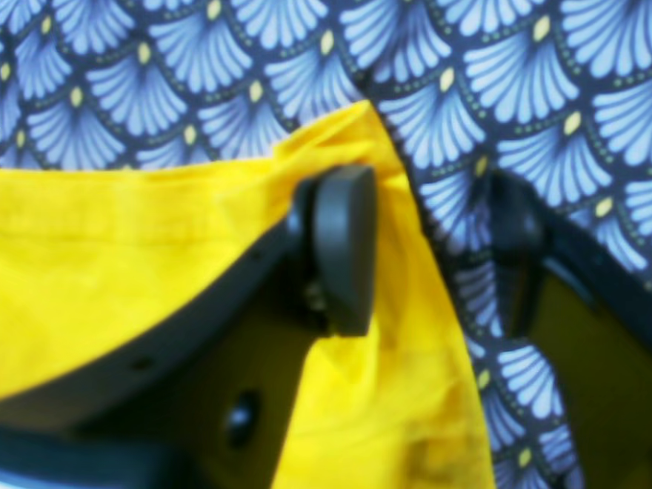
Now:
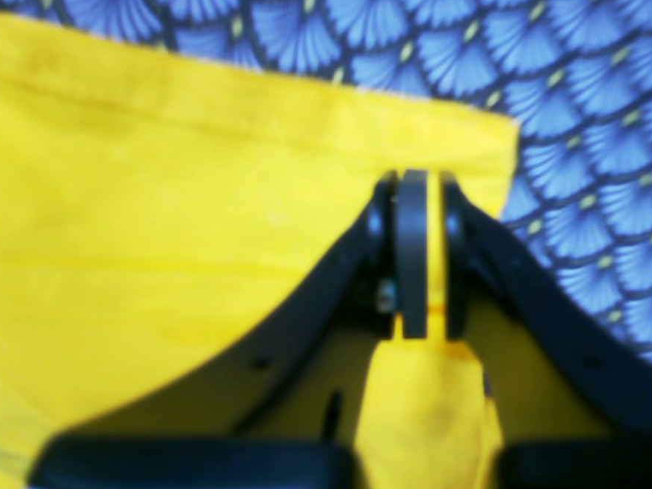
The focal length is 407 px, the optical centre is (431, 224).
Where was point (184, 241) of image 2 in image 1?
hidden
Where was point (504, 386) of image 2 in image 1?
on the gripper
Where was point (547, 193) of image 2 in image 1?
hidden
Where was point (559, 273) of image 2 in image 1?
hidden
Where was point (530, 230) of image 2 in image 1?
hidden
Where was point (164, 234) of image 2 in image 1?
hidden
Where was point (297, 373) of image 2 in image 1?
on the gripper
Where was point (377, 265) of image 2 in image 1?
on the gripper
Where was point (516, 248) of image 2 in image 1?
on the gripper
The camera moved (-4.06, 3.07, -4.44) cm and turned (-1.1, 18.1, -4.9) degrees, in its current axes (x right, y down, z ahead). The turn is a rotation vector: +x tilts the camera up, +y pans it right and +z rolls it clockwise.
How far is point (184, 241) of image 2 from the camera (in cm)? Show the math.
Same point in image 1: hidden, so can't triangulate
Depth: about 14.7 cm
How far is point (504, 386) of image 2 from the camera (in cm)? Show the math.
Same point in image 1: it moves with the camera, so can't triangulate
Depth: about 7.9 cm
